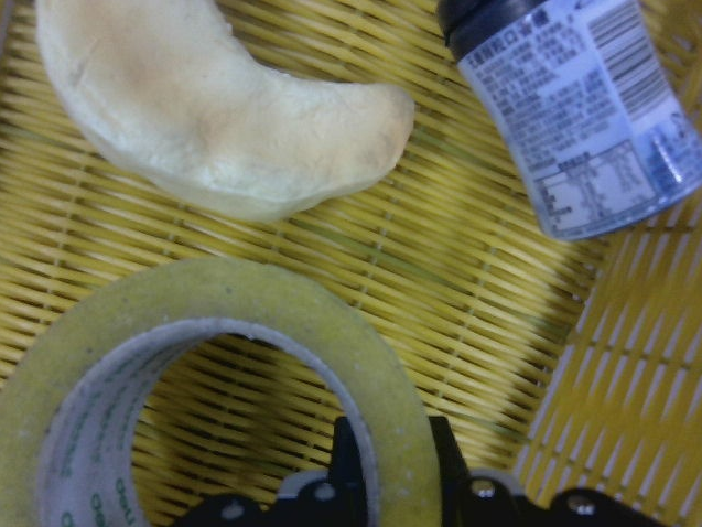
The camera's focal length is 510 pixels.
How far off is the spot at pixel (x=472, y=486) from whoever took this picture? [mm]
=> 116 mm
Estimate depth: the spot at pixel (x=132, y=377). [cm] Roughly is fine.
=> 14 cm
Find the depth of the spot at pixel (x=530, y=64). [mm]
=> 129 mm
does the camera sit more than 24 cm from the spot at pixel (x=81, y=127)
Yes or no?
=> no
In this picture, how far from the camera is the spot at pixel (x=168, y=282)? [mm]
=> 121 mm
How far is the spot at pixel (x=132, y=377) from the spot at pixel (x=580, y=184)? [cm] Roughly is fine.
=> 13 cm
